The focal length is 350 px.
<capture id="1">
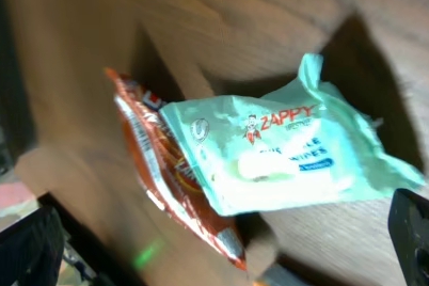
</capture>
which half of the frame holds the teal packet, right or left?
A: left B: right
B
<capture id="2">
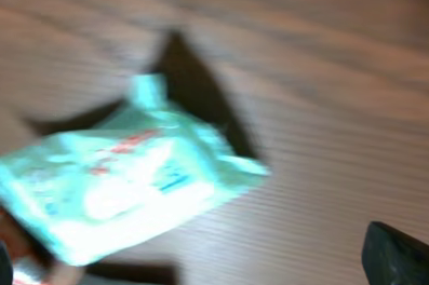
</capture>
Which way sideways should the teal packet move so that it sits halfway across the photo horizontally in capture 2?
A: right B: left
A
